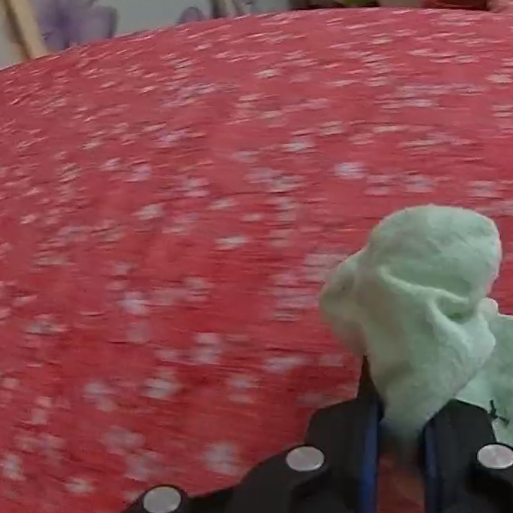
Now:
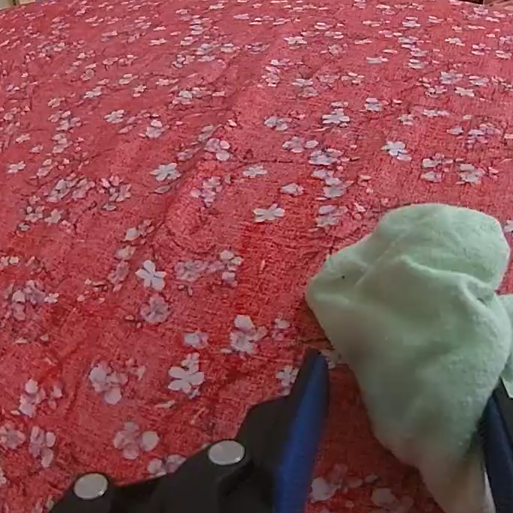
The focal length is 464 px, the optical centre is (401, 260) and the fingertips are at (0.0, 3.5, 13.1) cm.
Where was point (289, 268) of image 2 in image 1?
[245, 289]
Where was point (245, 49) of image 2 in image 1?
[223, 87]
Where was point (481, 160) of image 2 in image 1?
[435, 169]
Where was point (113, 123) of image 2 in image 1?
[108, 170]
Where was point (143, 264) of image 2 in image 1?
[129, 294]
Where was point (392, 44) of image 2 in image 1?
[358, 65]
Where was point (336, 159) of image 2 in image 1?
[295, 185]
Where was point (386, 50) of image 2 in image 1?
[352, 71]
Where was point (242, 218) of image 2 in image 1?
[210, 247]
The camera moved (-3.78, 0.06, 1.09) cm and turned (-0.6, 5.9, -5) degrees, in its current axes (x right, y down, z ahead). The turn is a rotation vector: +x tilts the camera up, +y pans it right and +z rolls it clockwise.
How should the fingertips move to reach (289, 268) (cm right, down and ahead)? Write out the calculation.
Same point in image 1: (245, 289)
Lens distortion: small
Corrected for the turn = (245, 289) rotated by (0.6, -5.9, 5) degrees = (188, 269)
Disparity in x = 188 - 289 = -101 px
Pixels from centre = 188 - 401 = -213 px
Depth = (focal length × move right - pixels from centre × move ahead) / disparity = (464 × (-3.78) - (-213) × 1.09) / (-101) = (-1753.92 - (-232.17)) / (-101) = -1521.75 / (-101) = 15.1 cm
Right of the camera = (x - centre x) × depth / focal length = (289 - 401) × 15.1 / 464 = -3.6 cm
Down from the camera = (y - centre y) × depth / focal length = (268 - 260) × 15.1 / 464 = 0.3 cm
From the fingertips = (right, down, depth) - fingertips = (-3.6, 0.3, 15.1) - (0.0, 3.5, 13.1) = (-3.6, -3.2, 2.0) cm
Would the fingertips close on that exact spot? no
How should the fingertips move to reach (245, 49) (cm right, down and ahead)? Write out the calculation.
Same point in image 1: (223, 87)
Lens distortion: noticeable, but triangulation still works here
Corrected for the turn = (223, 87) rotated by (0.6, -5.9, 5) degrees = (182, 56)
Disparity in x = 182 - 245 = -63 px
Pixels from centre = 182 - 401 = -219 px
Depth = (focal length × move right - pixels from centre × move ahead) / disparity = (464 × (-3.78) - (-219) × 1.09) / (-63) = (-1753.92 - (-238.71)) / (-63) = -1515.21 / (-63) = 24.1 cm
Right of the camera ≈ -9.1 cm
Down from the camera ≈ -12.4 cm
From the fingertips = (right, down, depth) - fingertips = (-9.1, -12.4, 24.1) - (0.0, 3.5, 13.1) = (-9.1, -15.9, 11.0) cm
Would the fingertips close on that exact spot? no
